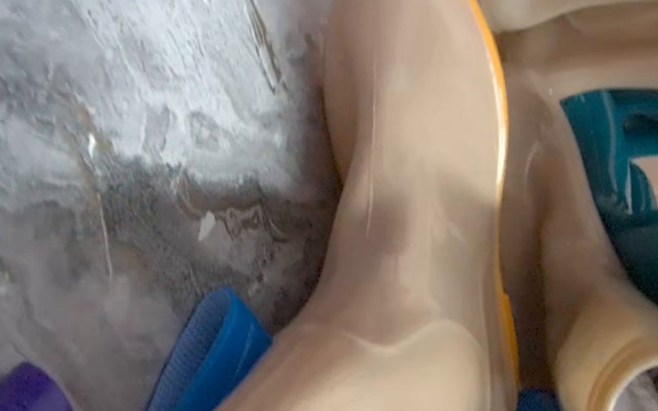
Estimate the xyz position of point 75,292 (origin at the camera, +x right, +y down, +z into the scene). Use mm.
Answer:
(-85, 27, 185)

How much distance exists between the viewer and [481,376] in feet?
0.819

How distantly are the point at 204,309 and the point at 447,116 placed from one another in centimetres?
12.6

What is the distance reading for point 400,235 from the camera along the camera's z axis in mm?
244

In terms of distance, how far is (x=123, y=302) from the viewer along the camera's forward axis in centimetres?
20.1

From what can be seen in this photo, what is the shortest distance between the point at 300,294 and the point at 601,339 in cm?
12.5

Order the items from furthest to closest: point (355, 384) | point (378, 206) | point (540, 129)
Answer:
point (540, 129) → point (378, 206) → point (355, 384)

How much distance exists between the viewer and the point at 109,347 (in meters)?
0.196

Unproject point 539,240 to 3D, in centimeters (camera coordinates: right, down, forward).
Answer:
(13.0, 1.8, 40.2)

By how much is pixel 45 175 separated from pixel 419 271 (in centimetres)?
14.5

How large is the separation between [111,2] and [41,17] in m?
0.031

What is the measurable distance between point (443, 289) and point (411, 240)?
21mm

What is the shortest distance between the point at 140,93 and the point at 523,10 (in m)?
0.291

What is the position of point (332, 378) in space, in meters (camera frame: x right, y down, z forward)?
(-0.001, 0.045, 0.172)

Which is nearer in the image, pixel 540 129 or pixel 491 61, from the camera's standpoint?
pixel 491 61

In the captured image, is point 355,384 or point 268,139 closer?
point 355,384

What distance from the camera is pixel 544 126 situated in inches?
15.60

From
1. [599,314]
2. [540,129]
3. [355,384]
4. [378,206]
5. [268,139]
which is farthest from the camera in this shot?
[540,129]

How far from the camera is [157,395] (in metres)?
0.206

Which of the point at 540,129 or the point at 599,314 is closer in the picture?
the point at 599,314

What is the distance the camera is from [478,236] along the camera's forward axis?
0.269 metres

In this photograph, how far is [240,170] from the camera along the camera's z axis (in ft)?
0.833

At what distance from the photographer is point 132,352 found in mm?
203
